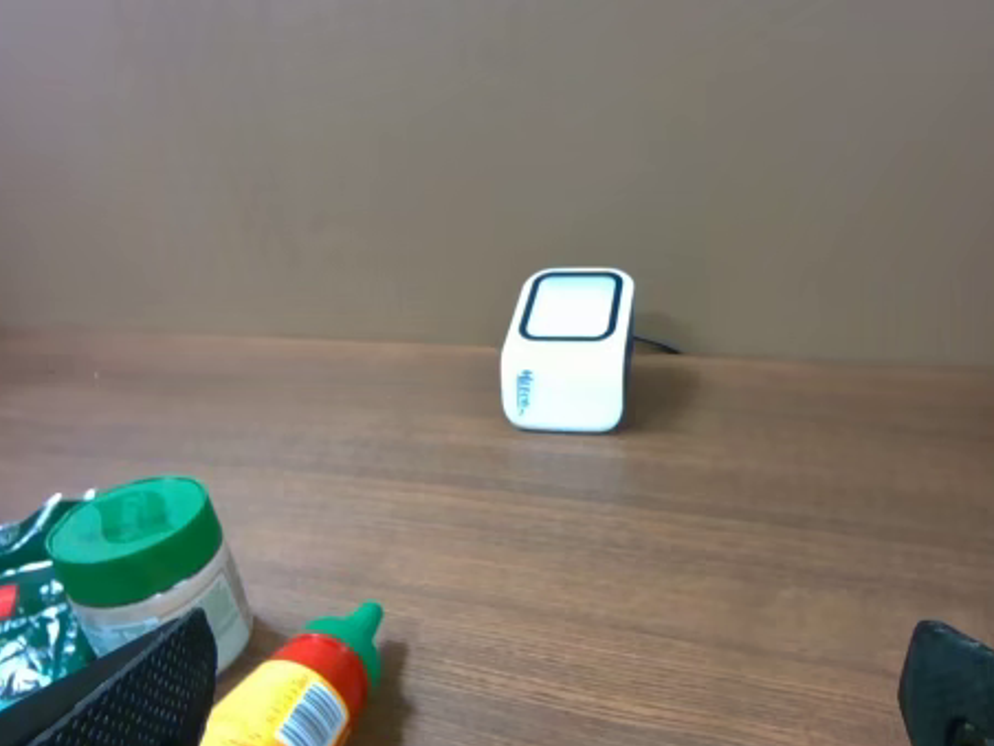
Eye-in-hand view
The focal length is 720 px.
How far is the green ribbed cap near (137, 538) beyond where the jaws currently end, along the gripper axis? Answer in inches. 6.9 in
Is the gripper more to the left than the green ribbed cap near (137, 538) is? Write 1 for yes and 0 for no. 0
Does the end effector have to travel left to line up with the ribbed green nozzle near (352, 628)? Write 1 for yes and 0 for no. 1
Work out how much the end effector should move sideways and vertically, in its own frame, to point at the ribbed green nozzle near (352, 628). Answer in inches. left by 3.6 in; down by 6.0 in
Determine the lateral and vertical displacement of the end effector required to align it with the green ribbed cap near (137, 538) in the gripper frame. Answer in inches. left by 7.1 in; down by 4.3 in
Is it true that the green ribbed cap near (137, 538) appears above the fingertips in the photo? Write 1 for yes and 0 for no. 1
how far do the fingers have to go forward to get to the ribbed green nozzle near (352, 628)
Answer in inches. 6.7 in
